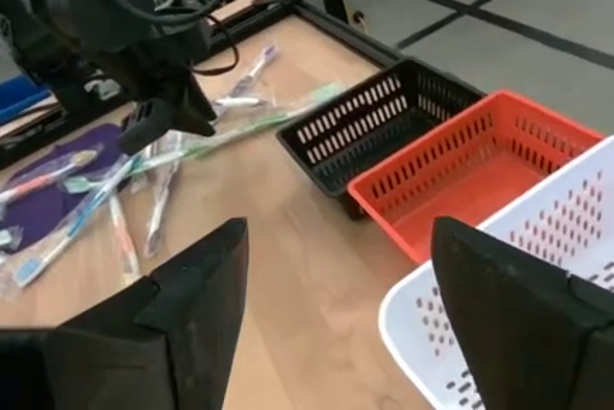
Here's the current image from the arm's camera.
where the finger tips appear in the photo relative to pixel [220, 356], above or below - Above
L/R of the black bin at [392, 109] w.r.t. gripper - Right
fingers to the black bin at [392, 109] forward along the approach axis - 0.35 m
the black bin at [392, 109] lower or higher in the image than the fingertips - Higher
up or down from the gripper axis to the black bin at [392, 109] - Down
